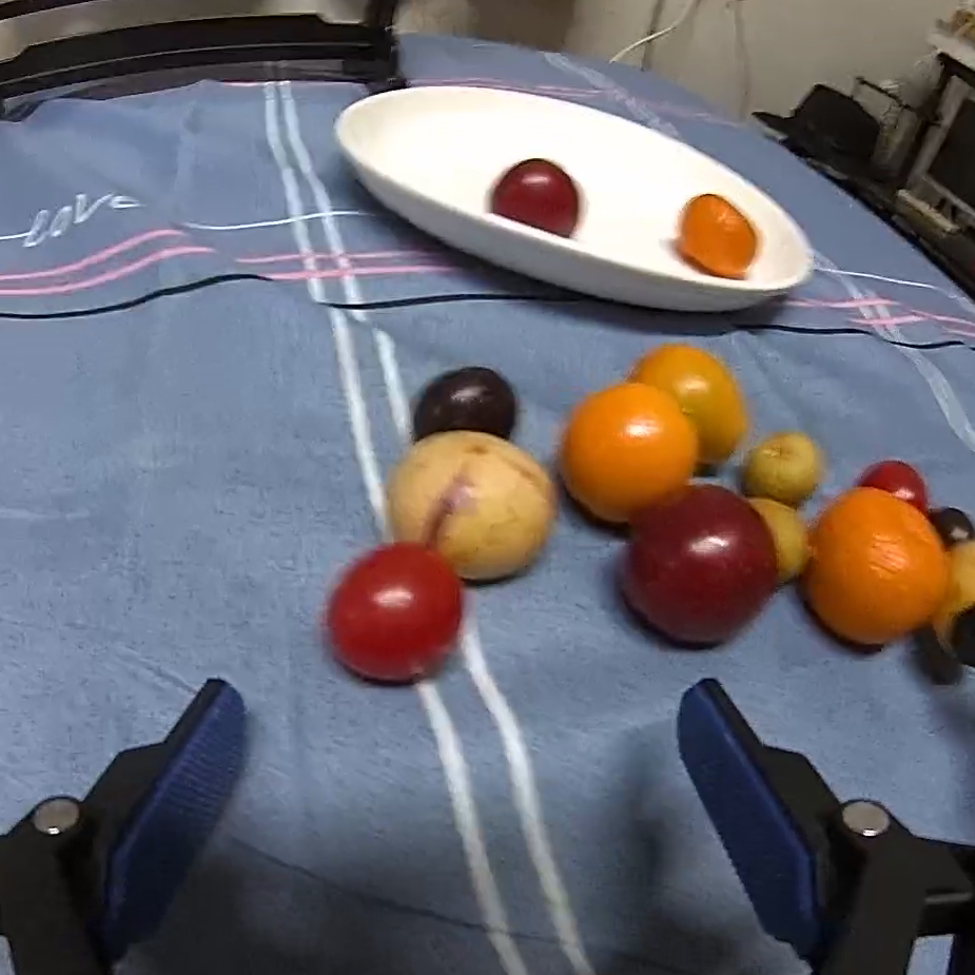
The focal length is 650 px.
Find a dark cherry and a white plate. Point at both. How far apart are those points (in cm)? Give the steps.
Dark cherry: at (462, 401), depth ≈ 17.3 cm
White plate: at (427, 153), depth ≈ 32.8 cm
Difference across the image ≈ 17.4 cm
Depth difference = 32.8 − 17.3 = 15.5 cm
Distance = √(difference across the image² + depth difference²) = √(17.4² + 15.5²) = 23.3 cm
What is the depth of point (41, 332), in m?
0.193
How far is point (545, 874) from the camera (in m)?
0.114
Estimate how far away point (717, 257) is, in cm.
28.0
